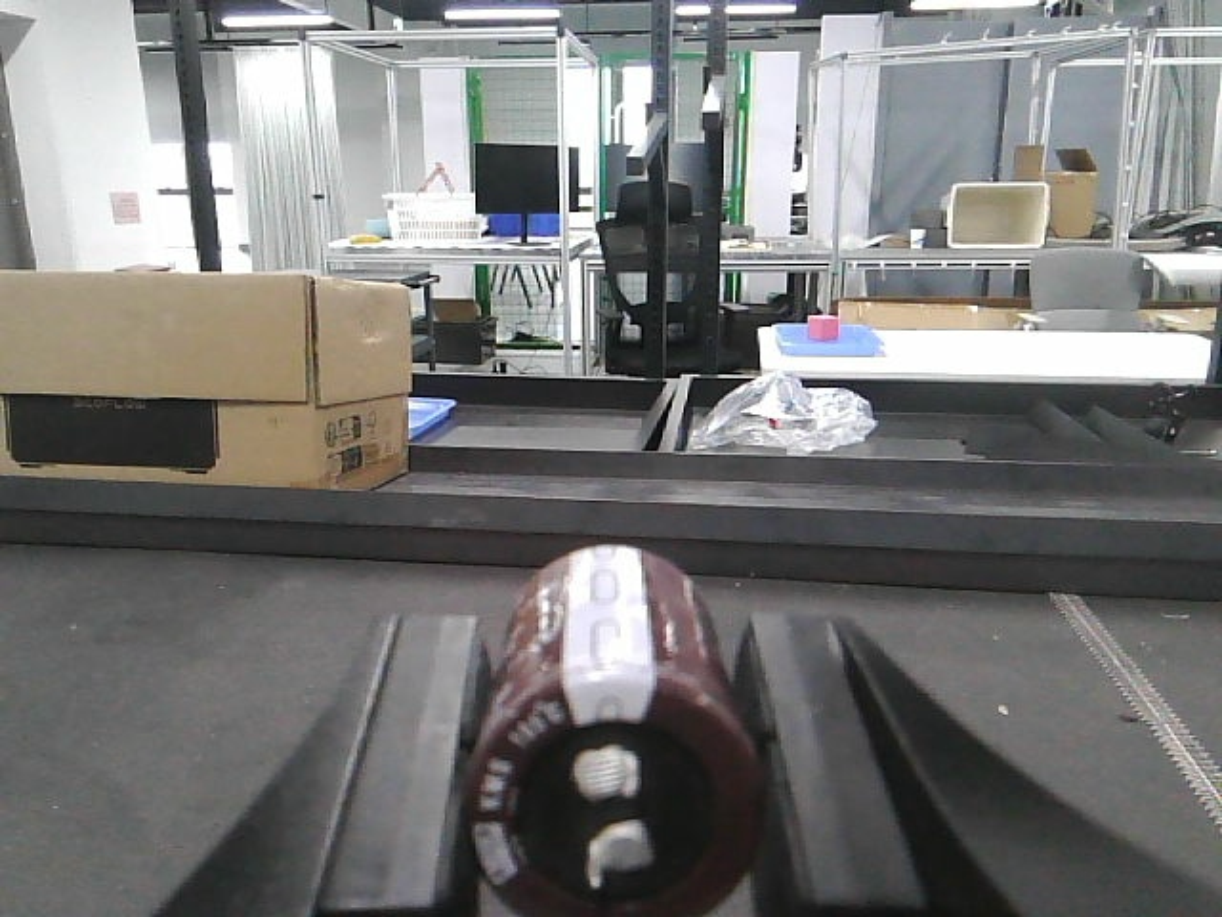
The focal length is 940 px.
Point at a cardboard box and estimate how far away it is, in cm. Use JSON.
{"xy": [193, 373], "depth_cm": 96.1}
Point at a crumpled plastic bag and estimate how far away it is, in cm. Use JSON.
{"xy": [783, 413], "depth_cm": 152.0}
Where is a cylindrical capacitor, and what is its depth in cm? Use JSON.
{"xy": [615, 767], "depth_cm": 8.8}
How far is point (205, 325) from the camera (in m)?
0.951
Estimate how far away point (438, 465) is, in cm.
121.8
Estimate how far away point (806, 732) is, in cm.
9.1
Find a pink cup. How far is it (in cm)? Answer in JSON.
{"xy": [821, 331], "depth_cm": 209.5}
